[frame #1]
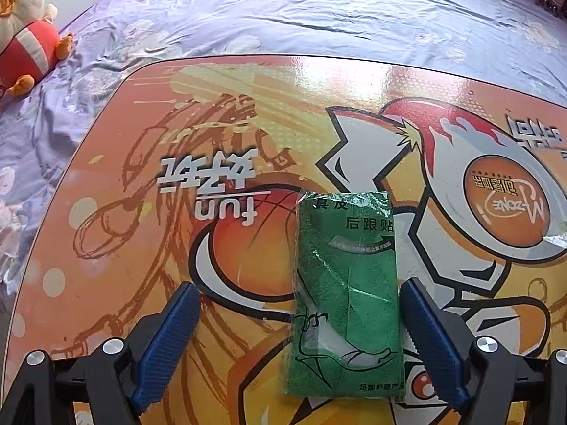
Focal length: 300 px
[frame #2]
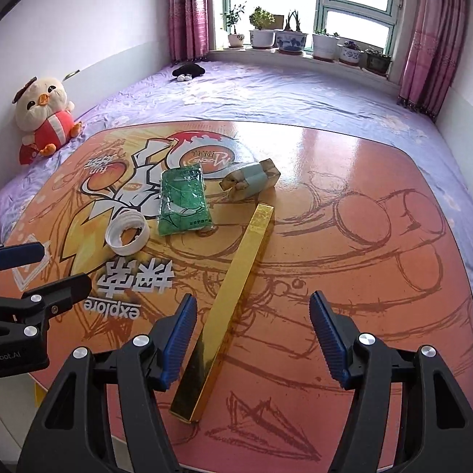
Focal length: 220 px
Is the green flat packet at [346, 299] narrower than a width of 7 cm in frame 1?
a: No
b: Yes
b
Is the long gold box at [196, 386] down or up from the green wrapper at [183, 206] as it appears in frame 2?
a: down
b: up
a
